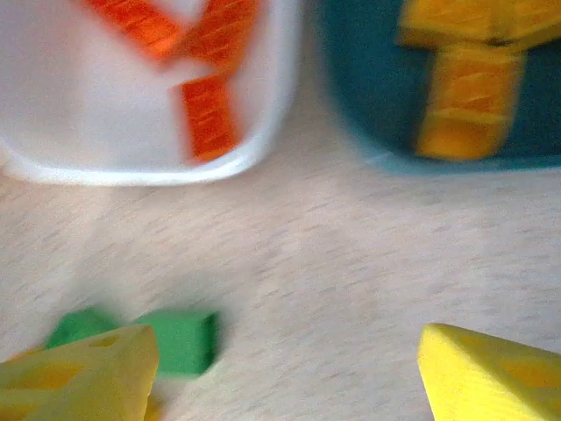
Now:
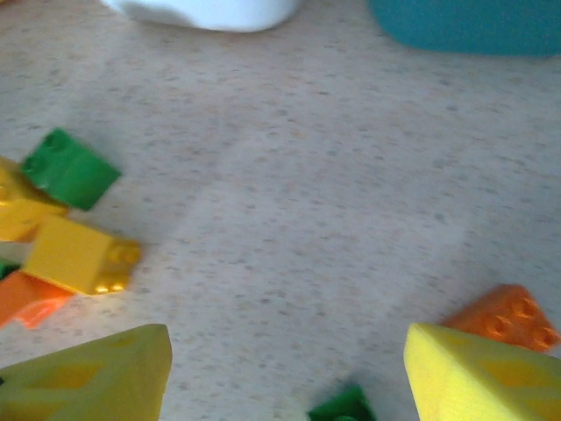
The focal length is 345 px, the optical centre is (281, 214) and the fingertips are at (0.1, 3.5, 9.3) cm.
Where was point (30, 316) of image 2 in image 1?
out of view
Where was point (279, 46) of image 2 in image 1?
[258, 183]
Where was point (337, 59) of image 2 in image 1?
[320, 189]
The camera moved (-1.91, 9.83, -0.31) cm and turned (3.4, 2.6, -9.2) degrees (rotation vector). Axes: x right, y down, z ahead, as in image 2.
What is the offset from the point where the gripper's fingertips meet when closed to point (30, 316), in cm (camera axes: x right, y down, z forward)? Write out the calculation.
Match in image 1: out of view, so can't triangulate
Estimated depth ≈ 18.5 cm
Right of the camera ≈ -13.7 cm
Down from the camera ≈ 5.6 cm
From the fingertips = (right, down, depth) − fingertips = (-13.7, 5.6, 18.5) − (0.1, 3.5, 9.3) = (-13.8, 2.1, 9.2) cm
Between the fingers? no
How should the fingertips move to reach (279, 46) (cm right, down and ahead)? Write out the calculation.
Match in image 1: (258, 183)
Lens distortion: small
With the camera's turn undone = (258, 183) rotated by (-3.4, -2.6, 9.2) degrees = (246, 199)
Shift in y = 199 − 46 = 153 px
Pixels from centre = 199 − 214 = -15 px
Depth = (focal length × move down − pixels from centre × move ahead) ÷ shift = (345 × 9.83 − (-15) × (-0.31)) ÷ 153 = (3391.35 − 4.65) ÷ 153 = 3386.7 ÷ 153 = 22.1 cm
Right of the camera = (x − centre x) × depth ÷ focal length = (279 − 281) × 22.1 ÷ 345 = -0.1 cm
Down from the camera = (y − centre y) × depth ÷ focal length = (46 − 214) × 22.1 ÷ 345 = -10.8 cm
From the fingertips = (right, down, depth) − fingertips = (-0.1, -10.8, 22.1) − (0.1, 3.5, 9.3) = (-0.2, -14.3, 12.8) cm
Between the fingers? no
